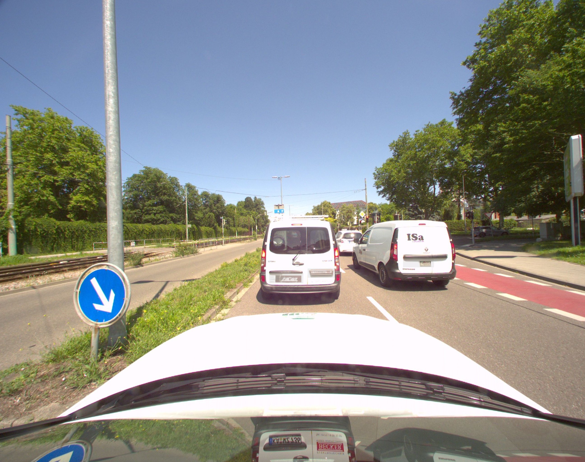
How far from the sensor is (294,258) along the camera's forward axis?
4.53 metres

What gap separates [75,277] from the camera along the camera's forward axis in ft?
26.7

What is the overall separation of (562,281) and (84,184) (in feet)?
117

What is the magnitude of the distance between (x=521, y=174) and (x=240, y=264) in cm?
1975

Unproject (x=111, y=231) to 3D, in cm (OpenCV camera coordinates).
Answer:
(-2143, 16, 2535)

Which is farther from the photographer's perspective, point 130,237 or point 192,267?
point 130,237

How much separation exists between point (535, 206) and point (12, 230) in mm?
41736

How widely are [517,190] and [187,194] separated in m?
47.6

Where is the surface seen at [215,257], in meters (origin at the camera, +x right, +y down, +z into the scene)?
(-5.33, 1.78, 14.36)

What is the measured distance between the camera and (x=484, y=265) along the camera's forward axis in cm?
890

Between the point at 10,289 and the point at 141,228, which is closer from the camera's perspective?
the point at 10,289

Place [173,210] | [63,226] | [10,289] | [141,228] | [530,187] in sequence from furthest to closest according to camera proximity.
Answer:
[173,210]
[141,228]
[63,226]
[530,187]
[10,289]

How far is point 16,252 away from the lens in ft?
53.8

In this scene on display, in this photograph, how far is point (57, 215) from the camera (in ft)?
79.2

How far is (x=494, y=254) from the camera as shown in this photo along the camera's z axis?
11.2 meters

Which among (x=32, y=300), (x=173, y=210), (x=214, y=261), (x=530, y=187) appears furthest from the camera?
(x=173, y=210)

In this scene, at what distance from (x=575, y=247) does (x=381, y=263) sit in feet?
37.0

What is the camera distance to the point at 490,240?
21581 millimetres

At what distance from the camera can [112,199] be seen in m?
28.2

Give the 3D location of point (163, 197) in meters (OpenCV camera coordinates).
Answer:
(-24.13, -5.84, 39.84)

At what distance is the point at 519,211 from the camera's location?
15.5m

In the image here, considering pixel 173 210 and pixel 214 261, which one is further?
pixel 173 210

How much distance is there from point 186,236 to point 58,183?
19.6 metres
